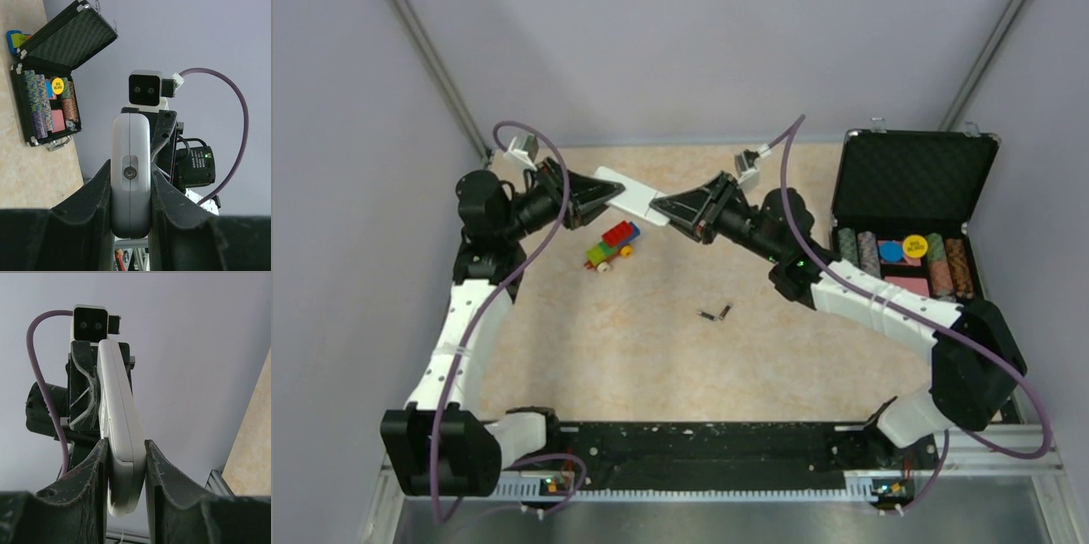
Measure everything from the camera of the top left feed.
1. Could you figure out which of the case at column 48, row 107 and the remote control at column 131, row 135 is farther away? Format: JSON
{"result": "case"}
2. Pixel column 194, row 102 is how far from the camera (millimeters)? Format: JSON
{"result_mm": 851}
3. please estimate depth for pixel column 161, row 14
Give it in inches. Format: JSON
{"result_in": 31.9}
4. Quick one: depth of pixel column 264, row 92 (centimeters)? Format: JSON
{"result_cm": 80.9}
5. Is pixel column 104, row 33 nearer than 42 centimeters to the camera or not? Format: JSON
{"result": false}
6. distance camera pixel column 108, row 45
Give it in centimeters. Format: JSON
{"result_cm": 85.4}
